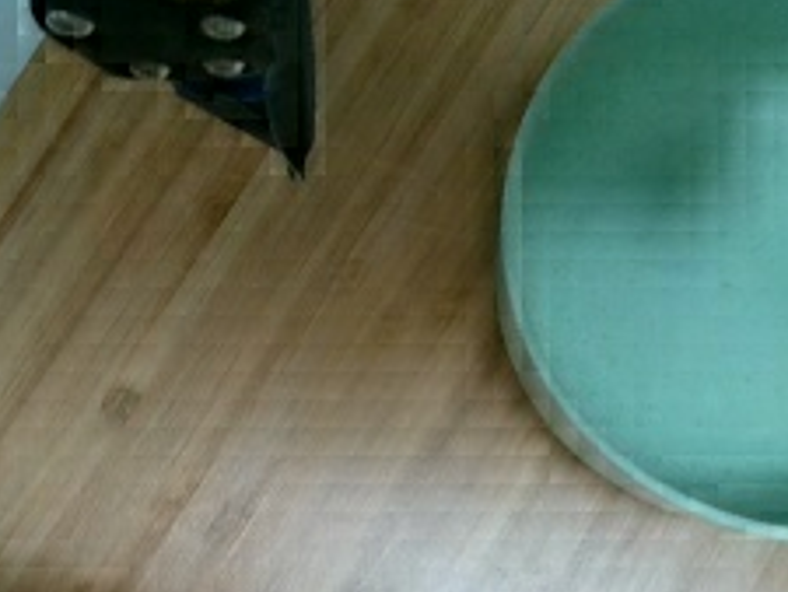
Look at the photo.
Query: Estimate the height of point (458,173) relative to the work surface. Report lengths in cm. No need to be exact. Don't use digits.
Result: zero centimetres
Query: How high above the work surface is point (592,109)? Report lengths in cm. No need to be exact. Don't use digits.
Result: two centimetres
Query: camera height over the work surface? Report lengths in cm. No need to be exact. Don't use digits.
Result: twenty-five centimetres
